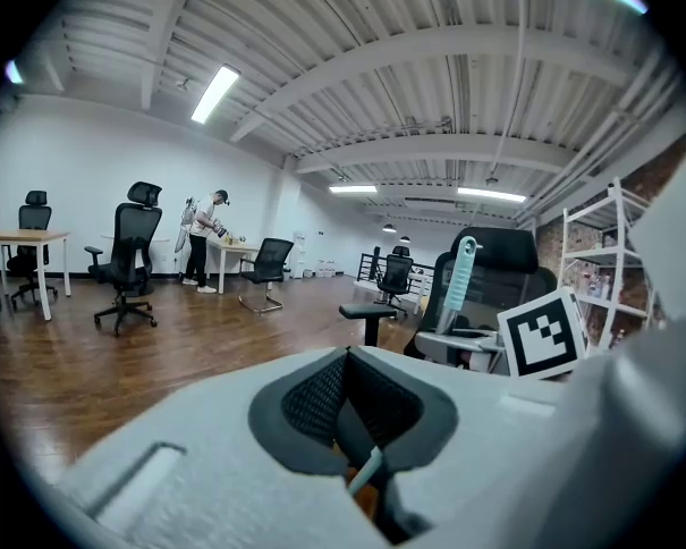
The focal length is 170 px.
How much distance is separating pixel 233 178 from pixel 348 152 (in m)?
2.237

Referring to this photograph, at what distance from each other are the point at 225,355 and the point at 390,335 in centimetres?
183.8

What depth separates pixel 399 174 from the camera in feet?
11.405

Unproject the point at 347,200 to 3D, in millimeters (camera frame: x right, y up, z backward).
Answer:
(147, 2546, -5556)

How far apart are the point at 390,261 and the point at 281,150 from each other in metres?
3.410

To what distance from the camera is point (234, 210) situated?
113.68 inches

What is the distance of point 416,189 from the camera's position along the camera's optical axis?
3.857m

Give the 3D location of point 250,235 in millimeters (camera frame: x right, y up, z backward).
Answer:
(-1964, 810, -3321)

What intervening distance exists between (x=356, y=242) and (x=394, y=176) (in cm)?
294.3

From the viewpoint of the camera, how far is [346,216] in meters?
5.770

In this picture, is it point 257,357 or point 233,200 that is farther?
point 233,200

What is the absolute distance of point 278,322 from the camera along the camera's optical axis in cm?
194.0

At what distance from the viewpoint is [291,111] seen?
193.8 centimetres

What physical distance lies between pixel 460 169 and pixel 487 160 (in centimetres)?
105.5

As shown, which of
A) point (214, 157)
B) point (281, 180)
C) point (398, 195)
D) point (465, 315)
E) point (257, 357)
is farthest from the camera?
point (398, 195)

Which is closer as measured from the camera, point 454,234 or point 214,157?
point 214,157

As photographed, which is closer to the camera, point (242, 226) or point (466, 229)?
point (466, 229)

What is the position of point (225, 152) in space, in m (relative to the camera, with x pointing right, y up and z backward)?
(-2.172, 2.190, -2.350)

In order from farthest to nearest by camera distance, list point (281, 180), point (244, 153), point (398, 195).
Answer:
point (398, 195), point (281, 180), point (244, 153)

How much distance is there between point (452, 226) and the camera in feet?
14.328

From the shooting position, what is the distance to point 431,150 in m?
1.943

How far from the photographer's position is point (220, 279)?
2311 mm

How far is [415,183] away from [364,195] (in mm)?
1767
